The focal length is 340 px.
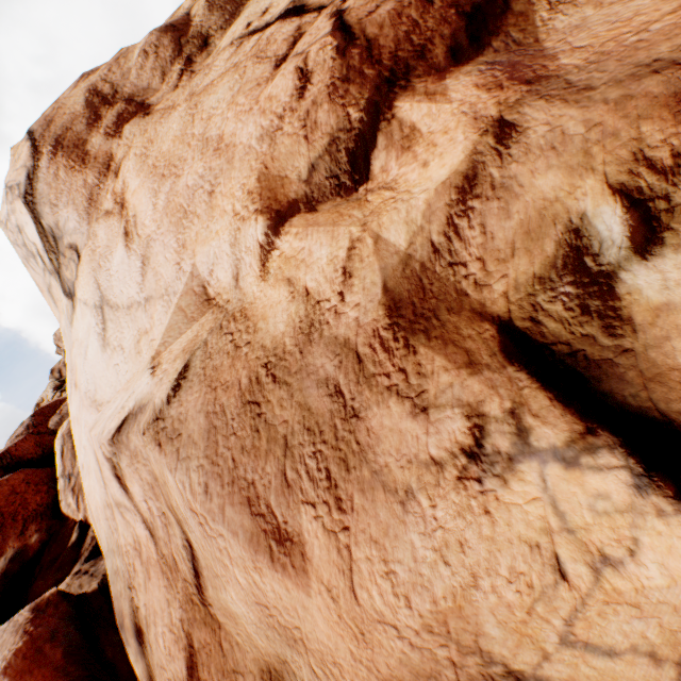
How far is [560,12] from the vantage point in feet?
10.1

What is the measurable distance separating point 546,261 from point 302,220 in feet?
6.76

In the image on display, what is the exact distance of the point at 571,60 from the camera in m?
2.50

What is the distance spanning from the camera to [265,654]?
2920 mm

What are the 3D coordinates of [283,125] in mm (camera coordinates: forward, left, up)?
(3578, 598, 2264)

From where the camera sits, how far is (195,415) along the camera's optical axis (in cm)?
304

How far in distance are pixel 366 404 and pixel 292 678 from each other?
8.00ft

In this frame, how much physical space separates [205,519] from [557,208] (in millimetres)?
3439

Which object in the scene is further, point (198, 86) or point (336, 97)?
point (198, 86)

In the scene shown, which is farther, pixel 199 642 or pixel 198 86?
pixel 198 86

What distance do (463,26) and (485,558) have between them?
4425 mm

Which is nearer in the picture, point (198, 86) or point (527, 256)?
point (527, 256)

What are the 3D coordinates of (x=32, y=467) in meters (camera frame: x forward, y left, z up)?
(11.54, 10.44, -4.31)

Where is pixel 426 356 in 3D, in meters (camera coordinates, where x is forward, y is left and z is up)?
(2.33, -0.59, -0.11)

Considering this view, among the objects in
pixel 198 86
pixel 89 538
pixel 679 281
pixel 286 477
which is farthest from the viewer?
pixel 89 538

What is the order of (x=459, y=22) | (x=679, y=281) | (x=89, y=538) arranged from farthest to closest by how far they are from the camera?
(x=89, y=538) > (x=459, y=22) > (x=679, y=281)

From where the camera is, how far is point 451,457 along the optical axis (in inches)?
82.7

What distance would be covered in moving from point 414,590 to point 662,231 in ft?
8.55

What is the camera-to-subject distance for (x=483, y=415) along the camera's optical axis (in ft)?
6.83

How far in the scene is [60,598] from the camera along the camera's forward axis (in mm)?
5465

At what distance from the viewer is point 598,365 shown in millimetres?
2012

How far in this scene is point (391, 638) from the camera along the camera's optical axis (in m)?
2.16

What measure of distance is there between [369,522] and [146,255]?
456cm
